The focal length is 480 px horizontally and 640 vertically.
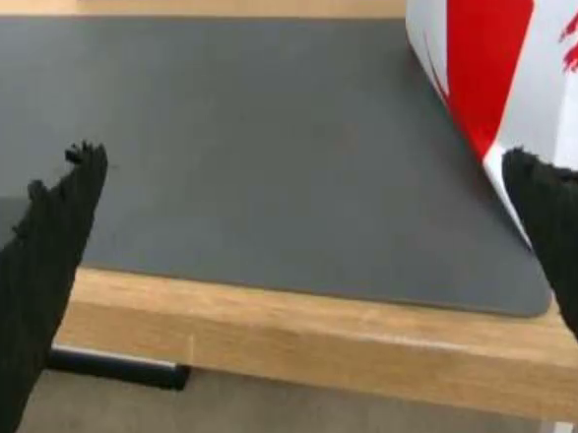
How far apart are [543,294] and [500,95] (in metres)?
0.068

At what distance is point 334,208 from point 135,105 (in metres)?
0.188

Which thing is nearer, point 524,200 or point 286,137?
point 524,200

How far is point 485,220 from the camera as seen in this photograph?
9.53 inches

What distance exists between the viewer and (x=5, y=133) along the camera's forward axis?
13.08 inches

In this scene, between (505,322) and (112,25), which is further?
(112,25)

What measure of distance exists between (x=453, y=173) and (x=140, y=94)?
0.241 m

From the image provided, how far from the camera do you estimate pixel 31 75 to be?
0.424 meters

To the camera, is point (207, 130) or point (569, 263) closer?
point (569, 263)

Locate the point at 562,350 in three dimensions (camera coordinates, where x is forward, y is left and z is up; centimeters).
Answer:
(18.4, -10.0, -3.7)

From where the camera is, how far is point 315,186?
0.269 meters

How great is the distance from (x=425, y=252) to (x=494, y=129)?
2.20 inches

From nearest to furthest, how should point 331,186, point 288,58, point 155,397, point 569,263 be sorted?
point 569,263
point 331,186
point 288,58
point 155,397

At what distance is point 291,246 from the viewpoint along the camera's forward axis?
0.752ft

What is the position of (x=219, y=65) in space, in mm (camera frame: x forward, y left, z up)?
(427, 63, 102)

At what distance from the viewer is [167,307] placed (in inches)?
7.88

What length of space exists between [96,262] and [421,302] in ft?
0.477

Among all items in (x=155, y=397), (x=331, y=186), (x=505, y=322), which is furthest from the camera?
(x=155, y=397)

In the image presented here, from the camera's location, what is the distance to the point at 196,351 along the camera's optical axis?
8.04 inches

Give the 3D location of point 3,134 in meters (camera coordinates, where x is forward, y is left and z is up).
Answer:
(0.332, 0.204, 0.044)

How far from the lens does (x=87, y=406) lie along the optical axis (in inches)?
48.07

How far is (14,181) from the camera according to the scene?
0.924ft

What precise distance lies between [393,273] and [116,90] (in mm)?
273
